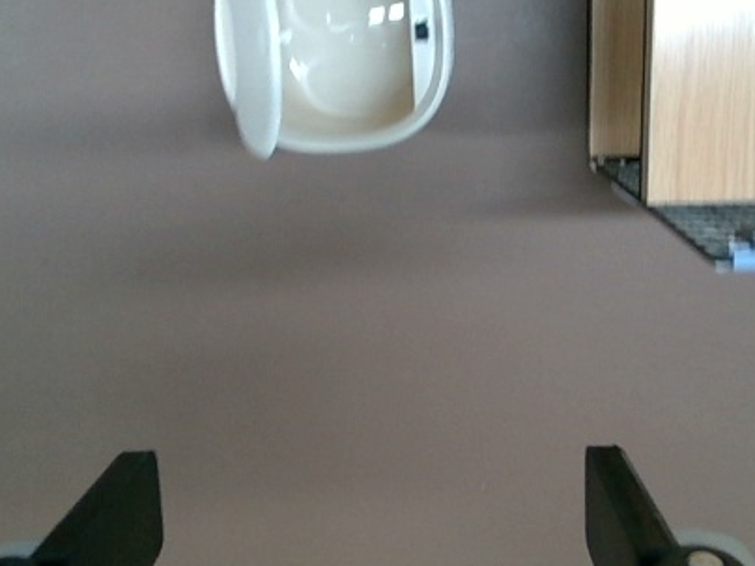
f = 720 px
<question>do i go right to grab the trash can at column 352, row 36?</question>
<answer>Nope.</answer>
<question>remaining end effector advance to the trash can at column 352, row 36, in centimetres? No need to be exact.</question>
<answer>Something like 39 centimeters.</answer>
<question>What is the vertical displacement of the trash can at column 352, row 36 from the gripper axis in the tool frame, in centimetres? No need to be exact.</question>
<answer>Move 12 centimeters up.</answer>
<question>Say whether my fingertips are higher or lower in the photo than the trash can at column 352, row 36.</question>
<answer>The fingertips are lower in the photo.</answer>
